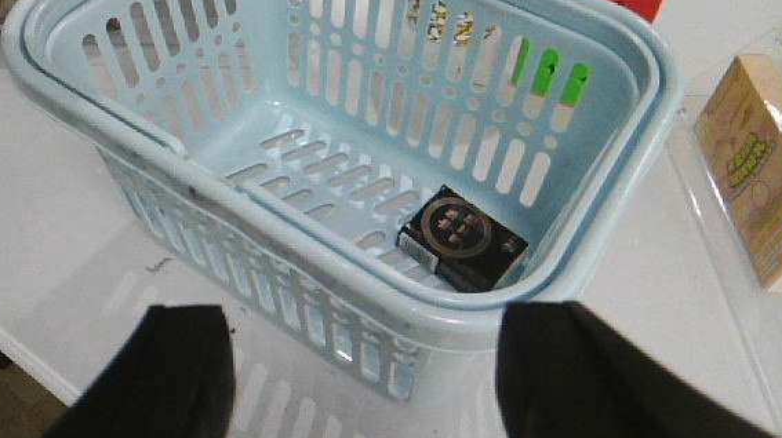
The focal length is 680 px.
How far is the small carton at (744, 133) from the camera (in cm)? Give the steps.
True span ≈ 14.1 cm
Edges: (744, 54), (744, 247)
Span in pixels = 247 - 54 = 193 px
Depth = focal length * true span / span in pixels = 680 * 14.1 / 193 = 49.7 cm
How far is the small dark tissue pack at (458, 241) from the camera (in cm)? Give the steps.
True span ≈ 7.0 cm
Edges: (417, 212), (503, 273)
Span in pixels = sqrt((503 - 417)^2 + (273 - 212)^2) = 105 px
Depth = focal length * true span / span in pixels = 680 * 7.0 / 105 = 45.3 cm
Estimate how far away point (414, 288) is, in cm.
26.0
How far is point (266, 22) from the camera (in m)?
0.505
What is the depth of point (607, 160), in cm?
30.7
